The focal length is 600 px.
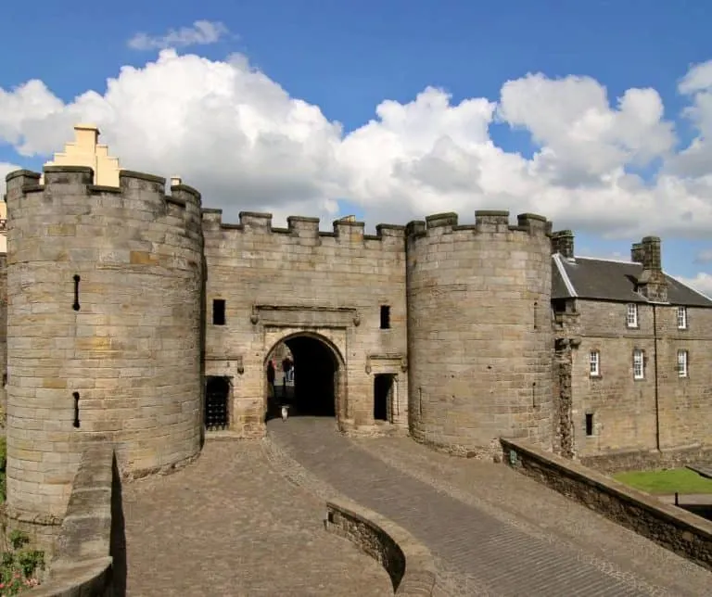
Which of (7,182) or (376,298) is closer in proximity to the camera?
(7,182)

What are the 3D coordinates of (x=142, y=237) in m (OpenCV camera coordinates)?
(-5.12, -1.46, 14.48)

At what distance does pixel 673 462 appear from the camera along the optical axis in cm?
2781

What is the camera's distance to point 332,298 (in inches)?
773

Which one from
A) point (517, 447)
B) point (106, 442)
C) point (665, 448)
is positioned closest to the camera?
point (106, 442)

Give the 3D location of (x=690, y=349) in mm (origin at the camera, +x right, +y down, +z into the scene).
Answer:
(16305, 2465, 29484)

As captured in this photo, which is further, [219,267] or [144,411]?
[219,267]

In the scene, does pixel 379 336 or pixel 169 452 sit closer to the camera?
pixel 169 452

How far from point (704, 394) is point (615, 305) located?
7868mm

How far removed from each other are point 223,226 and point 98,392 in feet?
21.7

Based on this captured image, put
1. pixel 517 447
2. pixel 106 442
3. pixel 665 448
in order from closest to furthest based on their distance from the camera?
1. pixel 106 442
2. pixel 517 447
3. pixel 665 448

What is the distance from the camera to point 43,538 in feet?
44.1

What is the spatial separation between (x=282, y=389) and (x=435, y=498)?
21.2 meters

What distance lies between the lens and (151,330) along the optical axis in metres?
14.6

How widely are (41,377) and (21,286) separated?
2.20 metres

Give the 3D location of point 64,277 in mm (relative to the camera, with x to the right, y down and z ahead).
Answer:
(-6694, -479, 13875)

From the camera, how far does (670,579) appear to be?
11398mm

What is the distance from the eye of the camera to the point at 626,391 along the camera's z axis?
87.5ft

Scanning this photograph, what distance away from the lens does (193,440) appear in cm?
1571

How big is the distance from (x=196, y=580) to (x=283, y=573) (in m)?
1.44

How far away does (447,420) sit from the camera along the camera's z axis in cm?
1852

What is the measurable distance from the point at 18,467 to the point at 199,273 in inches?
248

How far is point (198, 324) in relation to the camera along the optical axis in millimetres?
16391
